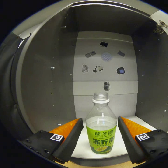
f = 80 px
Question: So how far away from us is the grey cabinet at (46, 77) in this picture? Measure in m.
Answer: 0.170 metres

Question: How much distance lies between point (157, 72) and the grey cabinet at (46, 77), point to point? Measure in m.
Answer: 0.377 metres

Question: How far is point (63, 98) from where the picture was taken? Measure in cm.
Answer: 26.1 centimetres

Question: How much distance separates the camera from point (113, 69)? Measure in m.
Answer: 0.366 metres

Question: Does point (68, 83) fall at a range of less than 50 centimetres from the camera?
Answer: yes

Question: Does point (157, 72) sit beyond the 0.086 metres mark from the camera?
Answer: yes

